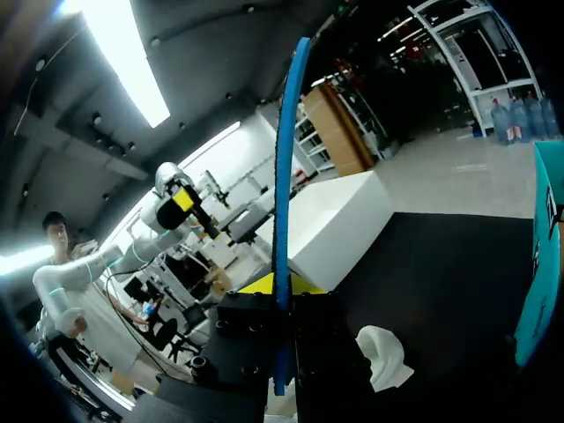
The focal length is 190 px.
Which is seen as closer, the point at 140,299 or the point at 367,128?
the point at 367,128

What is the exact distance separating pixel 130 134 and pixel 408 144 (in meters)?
5.307

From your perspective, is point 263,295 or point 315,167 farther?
point 315,167

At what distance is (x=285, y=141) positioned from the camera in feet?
0.274

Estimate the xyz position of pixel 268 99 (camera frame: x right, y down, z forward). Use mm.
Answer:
(-437, -3129, 4717)

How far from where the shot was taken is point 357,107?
274.7 cm

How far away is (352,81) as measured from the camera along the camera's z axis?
2544 millimetres

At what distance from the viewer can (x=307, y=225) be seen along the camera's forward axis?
2.328ft

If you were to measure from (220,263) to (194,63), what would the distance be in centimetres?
392.7

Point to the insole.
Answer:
[282,176]

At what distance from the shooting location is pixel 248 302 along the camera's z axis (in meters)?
0.077

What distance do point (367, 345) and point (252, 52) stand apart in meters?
4.501

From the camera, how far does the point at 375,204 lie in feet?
1.427

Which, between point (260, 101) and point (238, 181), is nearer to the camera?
point (238, 181)

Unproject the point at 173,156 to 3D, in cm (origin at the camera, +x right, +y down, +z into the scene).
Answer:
(-288.9, -135.0, 415.2)

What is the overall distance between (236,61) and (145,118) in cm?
255.8

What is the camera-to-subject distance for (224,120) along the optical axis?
14.721 ft

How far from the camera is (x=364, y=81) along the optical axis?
2.639 metres
